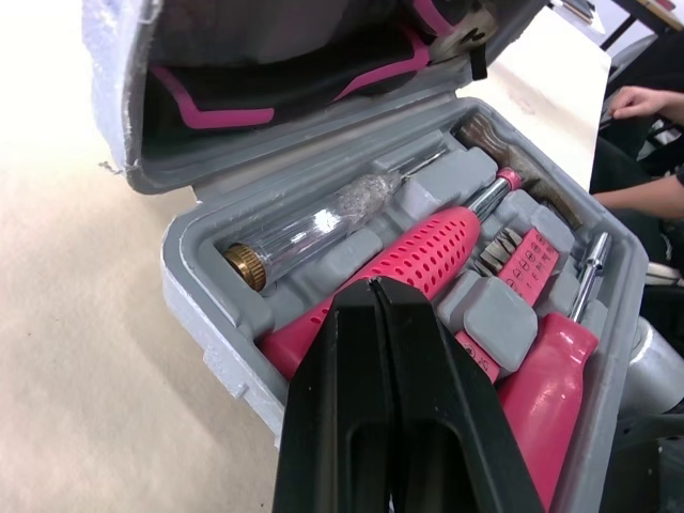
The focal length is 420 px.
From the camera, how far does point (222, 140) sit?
0.120 metres

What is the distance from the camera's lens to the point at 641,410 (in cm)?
30.0

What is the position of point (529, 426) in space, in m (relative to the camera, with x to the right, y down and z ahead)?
(0.049, 0.043, 0.107)

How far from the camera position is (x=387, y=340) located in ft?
0.227

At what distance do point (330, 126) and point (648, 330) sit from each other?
302 mm

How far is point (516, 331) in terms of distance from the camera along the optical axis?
0.125 metres

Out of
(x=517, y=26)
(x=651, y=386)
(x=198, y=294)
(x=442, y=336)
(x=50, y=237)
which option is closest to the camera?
(x=442, y=336)

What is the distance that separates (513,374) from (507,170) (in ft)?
0.371

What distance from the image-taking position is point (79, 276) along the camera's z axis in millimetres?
121

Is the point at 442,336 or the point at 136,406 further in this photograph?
the point at 136,406

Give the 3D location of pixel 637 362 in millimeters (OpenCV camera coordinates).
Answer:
(216, 75, 299)

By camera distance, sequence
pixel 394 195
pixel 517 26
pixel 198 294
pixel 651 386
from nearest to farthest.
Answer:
1. pixel 198 294
2. pixel 394 195
3. pixel 517 26
4. pixel 651 386

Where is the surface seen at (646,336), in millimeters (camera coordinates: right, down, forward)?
(229, 58, 309)

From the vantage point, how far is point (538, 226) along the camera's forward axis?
0.172m

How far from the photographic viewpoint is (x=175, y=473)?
0.343 ft

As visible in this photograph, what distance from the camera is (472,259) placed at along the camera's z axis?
6.18 inches

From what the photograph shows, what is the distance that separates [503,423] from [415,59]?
138 millimetres

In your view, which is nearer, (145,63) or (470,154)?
(145,63)

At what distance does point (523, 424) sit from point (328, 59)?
4.69 inches

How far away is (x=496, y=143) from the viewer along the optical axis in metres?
0.207

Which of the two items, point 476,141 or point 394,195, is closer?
point 394,195

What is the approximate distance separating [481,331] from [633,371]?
0.839 ft
